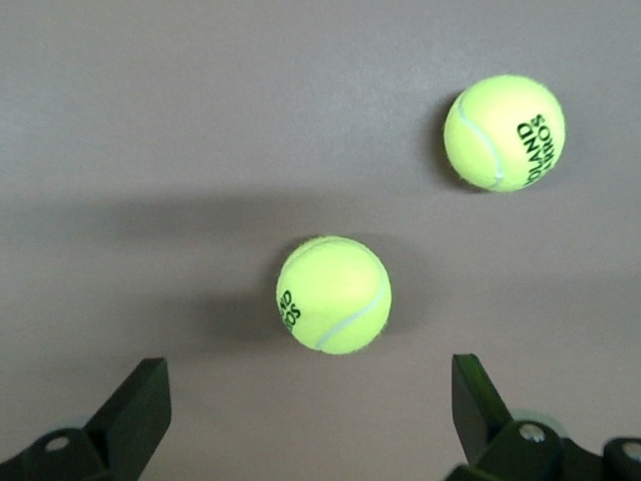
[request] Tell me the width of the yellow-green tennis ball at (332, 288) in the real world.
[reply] 6.5 centimetres
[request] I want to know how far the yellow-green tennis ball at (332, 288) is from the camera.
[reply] 26.4 centimetres
